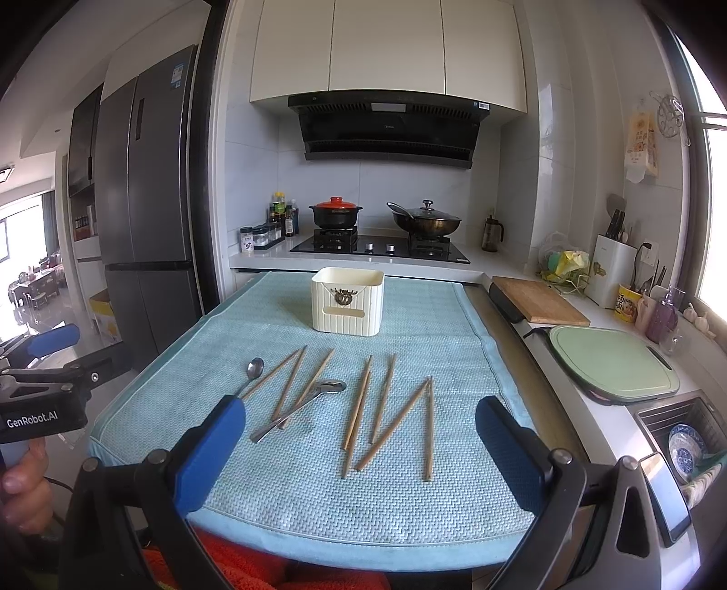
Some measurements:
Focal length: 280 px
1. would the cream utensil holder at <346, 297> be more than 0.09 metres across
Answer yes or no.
Yes.
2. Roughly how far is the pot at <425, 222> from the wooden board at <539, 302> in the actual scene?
0.605 metres.
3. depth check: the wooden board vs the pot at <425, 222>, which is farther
The pot.
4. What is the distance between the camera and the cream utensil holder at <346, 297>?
0.622 metres.
